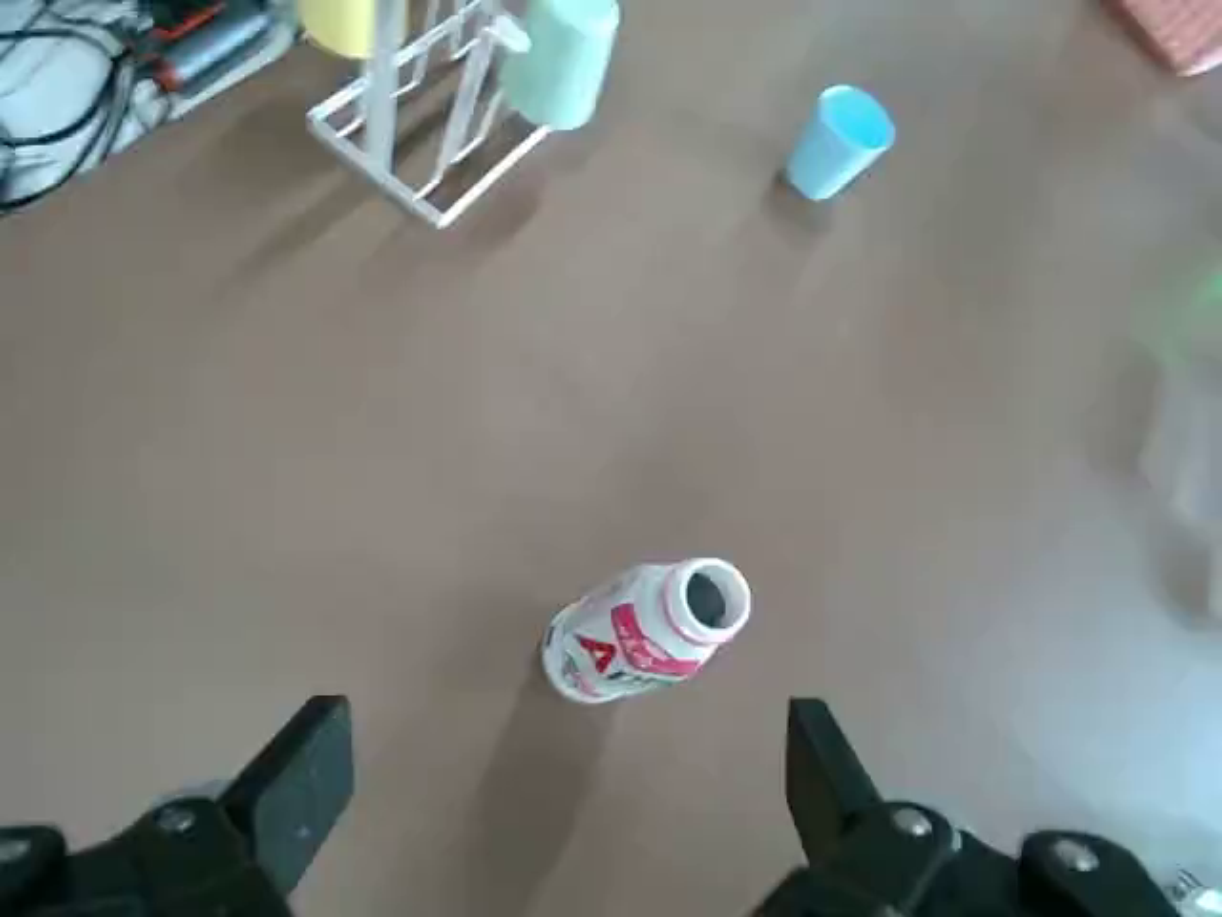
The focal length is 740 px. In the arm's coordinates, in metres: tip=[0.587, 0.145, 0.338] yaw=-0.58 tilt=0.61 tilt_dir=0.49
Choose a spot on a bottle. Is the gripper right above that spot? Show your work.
Bottle: pixel (644, 627)
Spot straight below the gripper: (433, 757)
Error right in the picture ~ 0.079 m
Error up in the picture ~ 0.055 m
Picture right, in the arm's axes = (cos(yaw), sin(yaw)) = (cos(-0.58), sin(-0.58)) = (0.836, -0.548)
Picture up, in the arm's axes = (-sin(yaw), cos(yaw)) = (0.548, 0.836)
Move = error right * picture right + error up * picture up = 0.079 * (0.836, -0.548) + 0.055 * (0.548, 0.836) = (0.096, 0.003) m
Goal = tip + move = (0.587, 0.145) + (0.096, 0.003) = (0.683, 0.148) m
Distance to move = sqrt(0.096**2 + 0.003**2) = 0.096 m
Lined up (within 0.02 m)? 0.096 >= 0.02, so no
